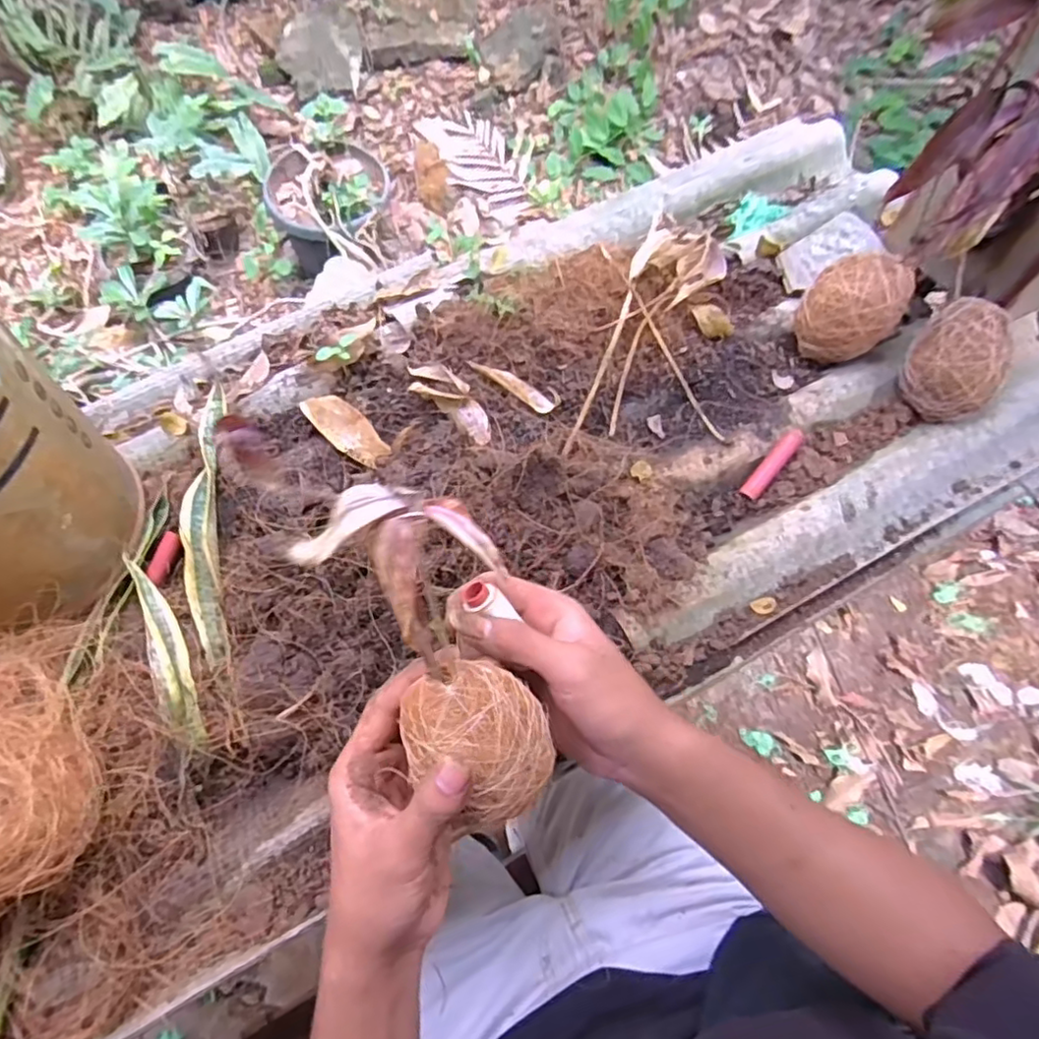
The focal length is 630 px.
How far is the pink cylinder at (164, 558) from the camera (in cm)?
42.5
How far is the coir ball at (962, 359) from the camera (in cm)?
43.4
